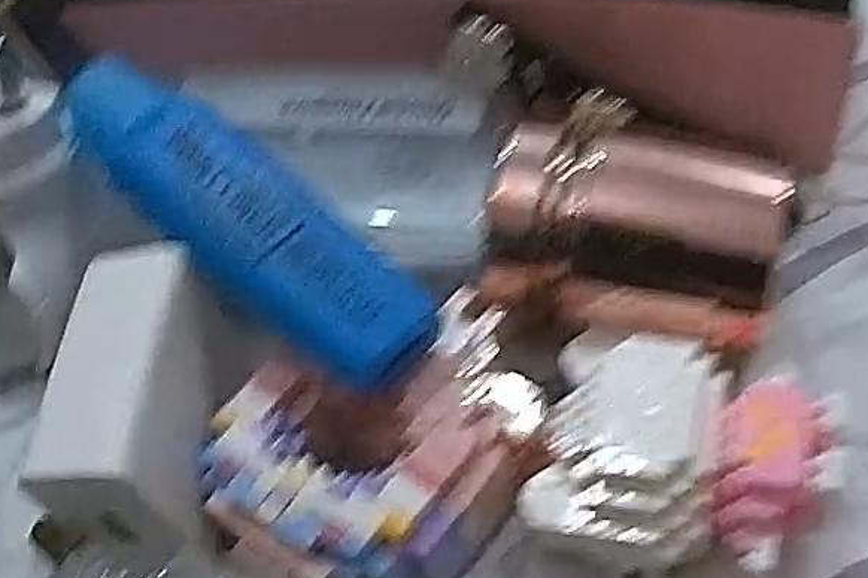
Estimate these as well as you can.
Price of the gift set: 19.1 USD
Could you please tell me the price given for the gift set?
The gift set is priced at 19.1 USD.
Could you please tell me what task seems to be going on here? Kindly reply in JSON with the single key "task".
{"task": "moving a camera over a pile of small assorted items, perhaps to sort or pick them up"}
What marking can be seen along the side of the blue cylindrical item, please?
Dark printed lettering
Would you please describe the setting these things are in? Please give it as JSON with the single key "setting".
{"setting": "a cluttered pile of small items on a pale surface"}
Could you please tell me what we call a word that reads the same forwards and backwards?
A word that reads the same forwards and backwards is called a palindrome.
Does the thing located at 255,221 have a width larger than 6 cm?
Nope
